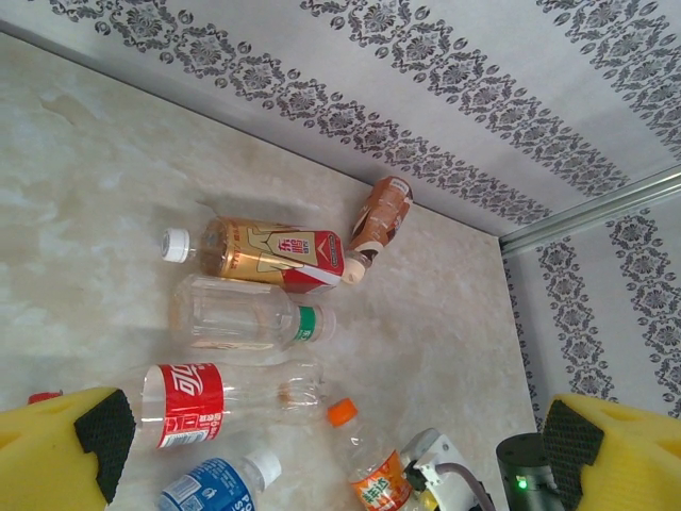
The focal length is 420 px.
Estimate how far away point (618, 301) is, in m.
0.712
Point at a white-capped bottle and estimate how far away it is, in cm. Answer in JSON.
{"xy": [216, 313], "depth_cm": 36.7}
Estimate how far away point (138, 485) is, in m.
0.327
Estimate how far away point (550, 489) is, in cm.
30.2
